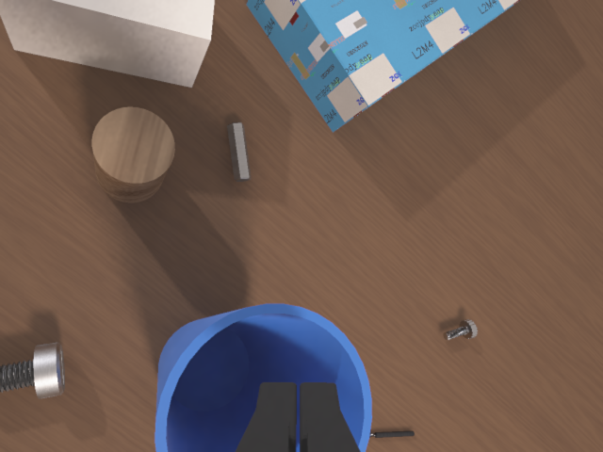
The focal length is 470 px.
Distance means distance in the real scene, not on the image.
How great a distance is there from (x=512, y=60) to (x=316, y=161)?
0.18 meters

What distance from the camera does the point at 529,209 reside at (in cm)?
34.1

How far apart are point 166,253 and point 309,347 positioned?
0.10m

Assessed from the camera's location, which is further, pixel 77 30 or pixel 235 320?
pixel 77 30

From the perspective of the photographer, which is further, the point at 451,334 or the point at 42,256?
the point at 451,334

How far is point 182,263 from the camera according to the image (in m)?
0.25

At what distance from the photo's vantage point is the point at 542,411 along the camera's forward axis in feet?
1.06

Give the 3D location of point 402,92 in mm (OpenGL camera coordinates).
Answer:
(67, 88, -313)

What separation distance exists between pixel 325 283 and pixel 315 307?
1.5 cm

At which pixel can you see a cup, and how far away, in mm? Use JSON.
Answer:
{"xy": [239, 370], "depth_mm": 247}

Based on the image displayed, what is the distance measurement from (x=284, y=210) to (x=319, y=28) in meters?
0.10

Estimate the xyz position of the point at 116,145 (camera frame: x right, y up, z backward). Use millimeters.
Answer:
(-77, 33, -196)

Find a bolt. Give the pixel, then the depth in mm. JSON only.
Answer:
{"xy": [37, 372], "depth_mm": 197}

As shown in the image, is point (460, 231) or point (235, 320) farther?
point (460, 231)

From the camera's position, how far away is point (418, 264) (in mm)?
301

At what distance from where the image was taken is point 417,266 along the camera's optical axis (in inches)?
11.82

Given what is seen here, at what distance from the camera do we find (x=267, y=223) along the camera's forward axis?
0.27 metres

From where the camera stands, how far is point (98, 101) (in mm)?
241

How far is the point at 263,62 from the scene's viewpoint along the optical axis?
27.8cm

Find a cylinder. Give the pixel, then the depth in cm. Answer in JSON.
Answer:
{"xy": [132, 153], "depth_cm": 19.8}
